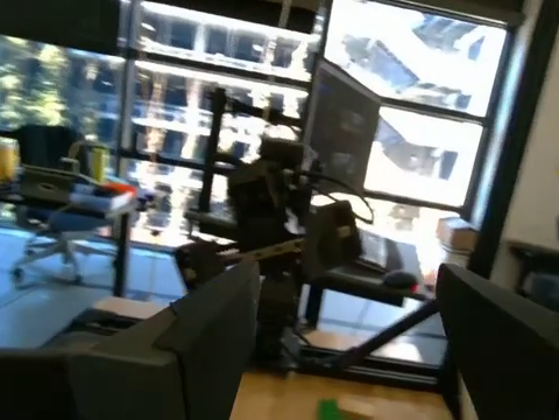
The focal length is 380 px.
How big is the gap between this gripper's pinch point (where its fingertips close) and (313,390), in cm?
64.7

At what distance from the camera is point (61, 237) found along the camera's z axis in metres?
3.020

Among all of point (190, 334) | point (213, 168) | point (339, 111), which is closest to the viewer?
point (190, 334)

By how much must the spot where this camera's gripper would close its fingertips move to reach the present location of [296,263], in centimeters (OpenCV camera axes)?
(-0.1, 3.8, 30.8)

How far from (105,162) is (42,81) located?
160.7 cm

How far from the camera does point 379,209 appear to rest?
3638 millimetres

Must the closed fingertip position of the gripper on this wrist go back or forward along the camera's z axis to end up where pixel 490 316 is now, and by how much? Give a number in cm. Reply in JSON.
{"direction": "back", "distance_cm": 3.4}

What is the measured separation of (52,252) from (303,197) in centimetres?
311.0

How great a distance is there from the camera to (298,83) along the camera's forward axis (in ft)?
11.123

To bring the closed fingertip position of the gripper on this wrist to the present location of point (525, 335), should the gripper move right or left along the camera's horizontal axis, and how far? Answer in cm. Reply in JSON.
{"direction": "right", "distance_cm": 2.3}

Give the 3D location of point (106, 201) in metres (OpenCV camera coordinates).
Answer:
(-0.862, -0.044, 1.977)

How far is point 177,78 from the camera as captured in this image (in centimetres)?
340.5

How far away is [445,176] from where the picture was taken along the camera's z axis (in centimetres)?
355.4

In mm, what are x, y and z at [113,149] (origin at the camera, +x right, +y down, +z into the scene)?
(-1467, -535, 3506)

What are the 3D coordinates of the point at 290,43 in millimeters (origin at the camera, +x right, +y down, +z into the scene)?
(106, -1467, 3337)

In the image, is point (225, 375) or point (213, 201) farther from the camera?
point (213, 201)

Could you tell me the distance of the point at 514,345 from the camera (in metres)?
0.066

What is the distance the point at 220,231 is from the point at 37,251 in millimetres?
2431

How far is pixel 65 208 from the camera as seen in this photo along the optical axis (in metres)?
1.924

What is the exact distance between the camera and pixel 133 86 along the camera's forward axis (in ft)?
11.245

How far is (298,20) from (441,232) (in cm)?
233.1

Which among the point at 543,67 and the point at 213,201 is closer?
the point at 543,67

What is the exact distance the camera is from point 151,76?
134.19 inches

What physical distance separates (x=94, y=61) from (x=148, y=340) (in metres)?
3.907

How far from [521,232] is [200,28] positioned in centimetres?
328.3

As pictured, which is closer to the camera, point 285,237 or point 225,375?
point 225,375

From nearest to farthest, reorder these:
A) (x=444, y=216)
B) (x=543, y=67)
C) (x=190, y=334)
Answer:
(x=190, y=334) → (x=543, y=67) → (x=444, y=216)
